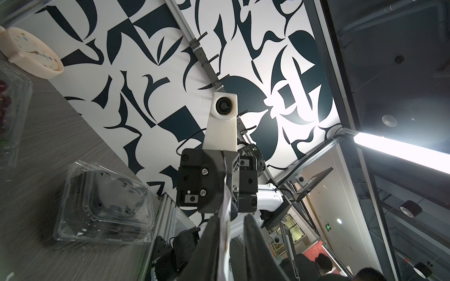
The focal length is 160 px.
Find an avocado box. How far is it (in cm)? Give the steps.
Location: (104, 194)
Edges: (61, 198), (154, 217)
Size in the image = √((154 − 61)² + (217 − 198)²) = 95 px
Actual size ≈ 19.9 cm
Depth = focal length × actual size ÷ size in the image = 160 × 19.9 ÷ 95 = 33.5 cm
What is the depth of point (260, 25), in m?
0.642
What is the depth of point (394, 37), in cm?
187.2
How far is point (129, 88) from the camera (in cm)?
59.2
